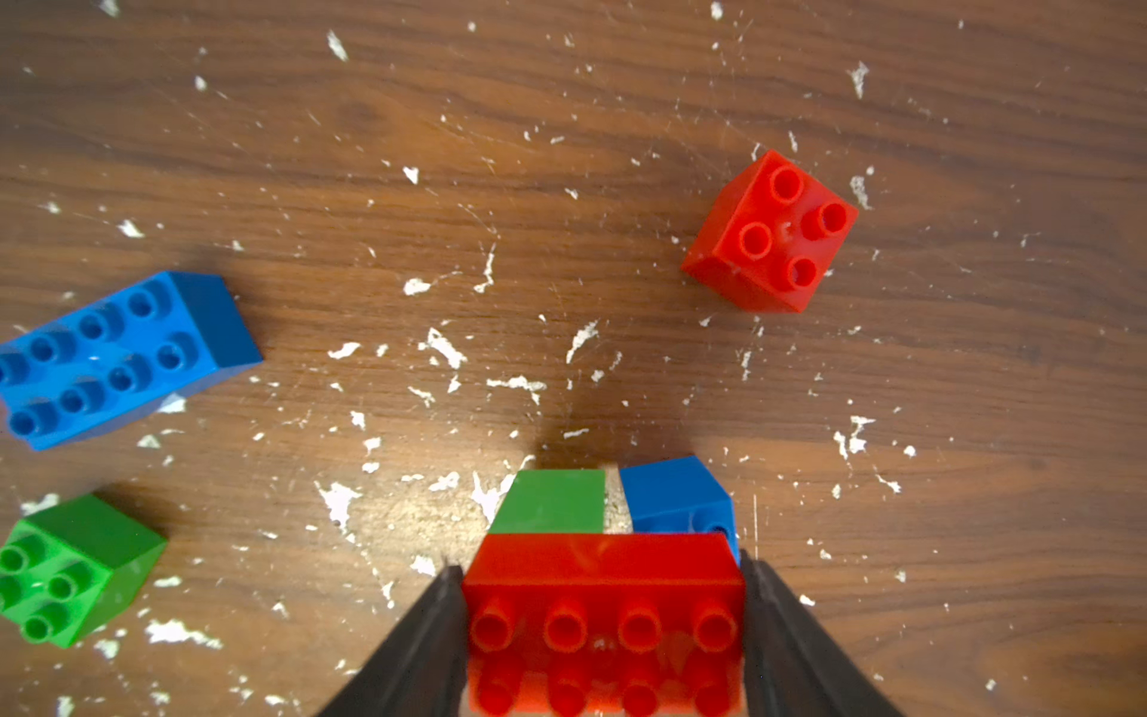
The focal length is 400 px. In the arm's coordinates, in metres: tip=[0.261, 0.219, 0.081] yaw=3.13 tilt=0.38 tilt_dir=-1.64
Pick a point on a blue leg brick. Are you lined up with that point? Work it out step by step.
Blue leg brick: at (675, 496)
Spot straight below the gripper: (594, 591)
Error right in the image ≈ 0.026 m
Error up in the image ≈ 0.007 m
Image right, in the arm's axes = (cos(yaw), sin(yaw)) = (cos(3.13), sin(3.13)) = (-1.000, 0.012)
Image up, in the arm's axes = (-sin(yaw), cos(yaw)) = (-0.012, -1.000)
Move = error right × image right + error up × image up = 0.026 × (-1.000, 0.012) + 0.007 × (-0.012, -1.000) = (-0.026, -0.007) m
New position = tip + move = (0.261, 0.219) + (-0.026, -0.007) = (0.235, 0.212) m
Length of the move = √((-0.026)² + (-0.007)²) = 0.027 m
Lined up (within 0.02 m)? 0.027 ≥ 0.02, so no
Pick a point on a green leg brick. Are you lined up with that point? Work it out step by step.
Green leg brick: at (555, 501)
Spot straight below the gripper: (594, 591)
Error right in the image ≈ -0.011 m
Error up in the image ≈ 0.008 m
Image right, in the arm's axes = (cos(yaw), sin(yaw)) = (cos(3.13), sin(3.13)) = (-1.000, 0.012)
Image up, in the arm's axes = (-sin(yaw), cos(yaw)) = (-0.012, -1.000)
Move = error right × image right + error up × image up = -0.011 × (-1.000, 0.012) + 0.008 × (-0.012, -1.000) = (0.011, -0.008) m
New position = tip + move = (0.261, 0.219) + (0.011, -0.008) = (0.272, 0.211) m
Length of the move = √(0.011² + (-0.008)²) = 0.014 m
Lined up (within 0.02 m)? 0.014 < 0.02, so yes
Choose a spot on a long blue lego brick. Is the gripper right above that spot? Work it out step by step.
Long blue lego brick: at (157, 342)
Spot straight below the gripper: (594, 591)
Error right in the image ≈ -0.136 m
Error up in the image ≈ 0.053 m
Image right, in the arm's axes = (cos(yaw), sin(yaw)) = (cos(3.13), sin(3.13)) = (-1.000, 0.012)
Image up, in the arm's axes = (-sin(yaw), cos(yaw)) = (-0.012, -1.000)
Move = error right × image right + error up × image up = -0.136 × (-1.000, 0.012) + 0.053 × (-0.012, -1.000) = (0.135, -0.055) m
New position = tip + move = (0.261, 0.219) + (0.135, -0.055) = (0.396, 0.164) m
Length of the move = √(0.135² + (-0.055)²) = 0.146 m
Lined up (within 0.02 m)? 0.146 ≥ 0.02, so no
